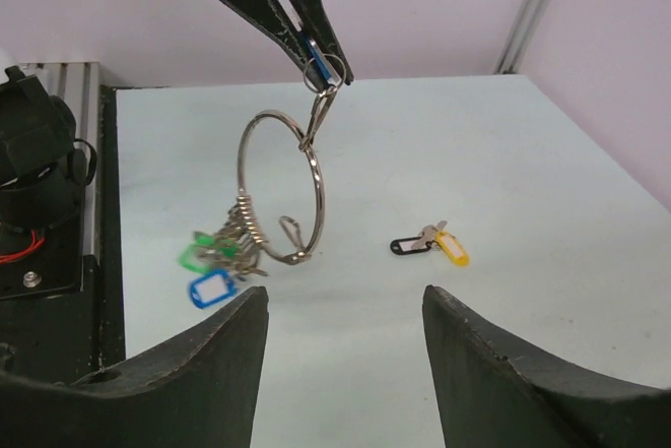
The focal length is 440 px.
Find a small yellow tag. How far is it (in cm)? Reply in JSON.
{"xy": [446, 241], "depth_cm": 49.7}
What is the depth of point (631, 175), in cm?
65.7
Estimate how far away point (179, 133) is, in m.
0.559
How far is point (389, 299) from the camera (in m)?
0.441
